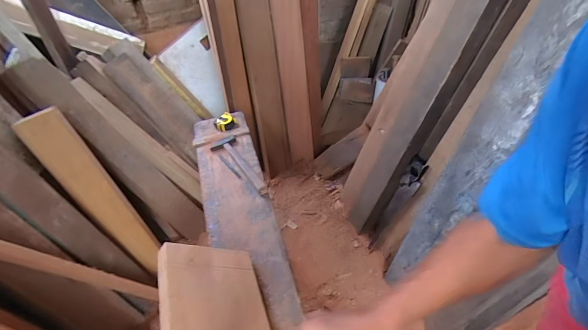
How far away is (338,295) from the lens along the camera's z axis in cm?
127.7

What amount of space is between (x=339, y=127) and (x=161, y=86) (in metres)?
0.964

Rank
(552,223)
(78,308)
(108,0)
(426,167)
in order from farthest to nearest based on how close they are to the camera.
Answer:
(108,0), (426,167), (78,308), (552,223)

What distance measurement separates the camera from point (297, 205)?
1.549 m

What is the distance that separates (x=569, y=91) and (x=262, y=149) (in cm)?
142.6

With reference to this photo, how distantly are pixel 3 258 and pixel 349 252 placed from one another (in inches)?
44.56

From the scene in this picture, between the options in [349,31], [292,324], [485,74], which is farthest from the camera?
[349,31]

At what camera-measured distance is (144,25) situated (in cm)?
143.6

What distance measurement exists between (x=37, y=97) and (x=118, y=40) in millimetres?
508

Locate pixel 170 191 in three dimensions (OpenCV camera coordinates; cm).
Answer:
(-48.2, 10.4, 124.2)

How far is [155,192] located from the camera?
119.5 centimetres

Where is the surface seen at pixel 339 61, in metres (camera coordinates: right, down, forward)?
(0.261, -0.588, 1.809)

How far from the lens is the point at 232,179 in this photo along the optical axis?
0.955m

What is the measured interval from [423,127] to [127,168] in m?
1.044

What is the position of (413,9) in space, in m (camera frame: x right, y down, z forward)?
(0.676, -0.880, 1.793)

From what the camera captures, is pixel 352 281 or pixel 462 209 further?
pixel 352 281

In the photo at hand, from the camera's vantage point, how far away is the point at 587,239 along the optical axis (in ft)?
0.905

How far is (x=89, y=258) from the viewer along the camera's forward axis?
2.839ft

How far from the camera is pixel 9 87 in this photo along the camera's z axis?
35.32 inches

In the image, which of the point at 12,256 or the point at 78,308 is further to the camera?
the point at 78,308

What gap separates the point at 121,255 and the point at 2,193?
371mm

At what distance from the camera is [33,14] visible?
1.105 meters

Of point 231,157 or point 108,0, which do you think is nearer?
point 231,157
